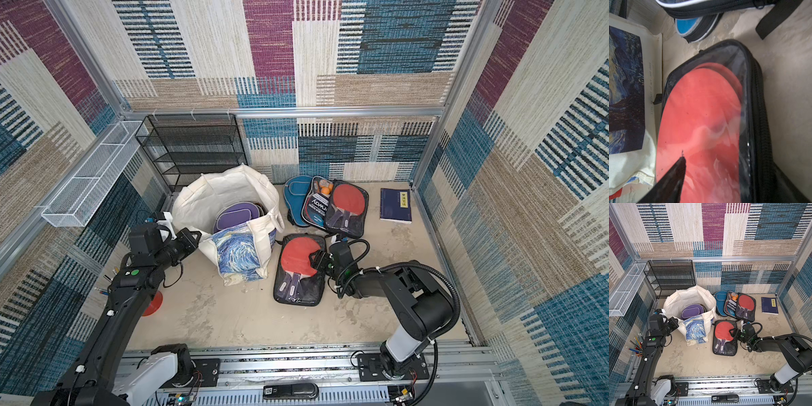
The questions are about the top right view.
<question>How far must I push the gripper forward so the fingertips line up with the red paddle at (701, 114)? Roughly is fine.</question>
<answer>Something like 0.03 metres.</answer>
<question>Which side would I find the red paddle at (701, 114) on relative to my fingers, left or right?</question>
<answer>Left, judging by the image.</answer>
